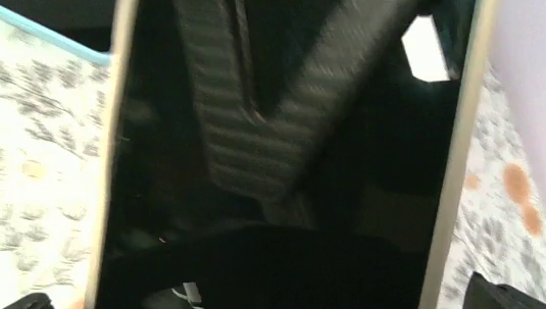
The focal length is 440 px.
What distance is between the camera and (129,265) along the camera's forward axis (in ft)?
0.302

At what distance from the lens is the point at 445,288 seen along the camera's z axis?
0.366 m

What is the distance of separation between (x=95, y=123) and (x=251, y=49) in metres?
0.211

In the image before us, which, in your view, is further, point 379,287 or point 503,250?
point 503,250

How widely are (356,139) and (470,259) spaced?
0.360 m

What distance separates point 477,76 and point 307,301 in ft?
0.167

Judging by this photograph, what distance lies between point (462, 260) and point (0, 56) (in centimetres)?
38.1

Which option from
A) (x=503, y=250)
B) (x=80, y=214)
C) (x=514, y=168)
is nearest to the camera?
(x=80, y=214)

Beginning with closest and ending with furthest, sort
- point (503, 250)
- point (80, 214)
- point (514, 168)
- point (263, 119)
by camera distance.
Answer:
point (263, 119) < point (80, 214) < point (503, 250) < point (514, 168)

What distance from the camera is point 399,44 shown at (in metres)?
0.079

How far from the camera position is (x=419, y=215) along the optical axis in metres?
0.078

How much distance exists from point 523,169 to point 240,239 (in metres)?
0.456

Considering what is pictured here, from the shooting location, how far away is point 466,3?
7.5cm

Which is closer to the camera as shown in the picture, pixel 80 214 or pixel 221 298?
pixel 221 298

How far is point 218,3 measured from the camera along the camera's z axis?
78 mm

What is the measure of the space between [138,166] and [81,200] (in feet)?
0.600

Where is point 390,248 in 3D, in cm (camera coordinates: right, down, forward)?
(2.1, 1.7, 8.0)

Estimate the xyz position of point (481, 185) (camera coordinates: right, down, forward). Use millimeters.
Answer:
(197, 29, 419)

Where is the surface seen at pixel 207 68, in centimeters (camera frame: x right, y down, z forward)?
(-1.2, -1.6, 8.1)

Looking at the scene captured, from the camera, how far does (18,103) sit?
0.247 metres

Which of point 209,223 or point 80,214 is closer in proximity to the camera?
point 209,223

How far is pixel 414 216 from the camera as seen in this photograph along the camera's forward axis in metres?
0.078

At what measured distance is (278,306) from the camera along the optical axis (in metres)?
0.085
